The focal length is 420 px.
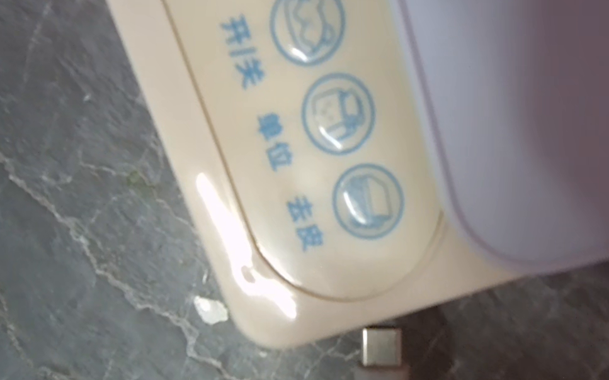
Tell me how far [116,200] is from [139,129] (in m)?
0.017

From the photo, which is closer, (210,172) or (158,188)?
(210,172)

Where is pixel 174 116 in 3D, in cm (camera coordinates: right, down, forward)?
(-2.3, -1.2, 8.4)

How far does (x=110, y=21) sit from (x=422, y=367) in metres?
0.102

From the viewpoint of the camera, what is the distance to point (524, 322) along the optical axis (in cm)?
8.8

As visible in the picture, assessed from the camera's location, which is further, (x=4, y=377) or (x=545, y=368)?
(x=4, y=377)

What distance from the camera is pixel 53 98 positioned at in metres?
0.111

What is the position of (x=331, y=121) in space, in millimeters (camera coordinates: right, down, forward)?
(5, -11, 77)

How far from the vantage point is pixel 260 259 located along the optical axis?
0.276 ft

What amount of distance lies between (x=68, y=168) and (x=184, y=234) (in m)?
0.031

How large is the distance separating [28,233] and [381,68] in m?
0.097

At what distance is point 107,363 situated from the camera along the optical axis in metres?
0.117

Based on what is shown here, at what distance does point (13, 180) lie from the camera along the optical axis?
0.382ft

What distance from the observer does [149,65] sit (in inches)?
3.29

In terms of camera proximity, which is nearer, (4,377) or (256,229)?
(256,229)

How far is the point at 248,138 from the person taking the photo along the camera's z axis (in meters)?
0.081

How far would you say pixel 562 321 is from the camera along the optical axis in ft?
0.281

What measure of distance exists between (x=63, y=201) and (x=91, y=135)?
0.057 ft

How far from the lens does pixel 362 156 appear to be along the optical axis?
0.250 feet

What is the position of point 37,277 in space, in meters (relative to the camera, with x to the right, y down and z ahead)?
(-0.066, 0.021, 0.118)

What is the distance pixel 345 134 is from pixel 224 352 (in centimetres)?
6.3
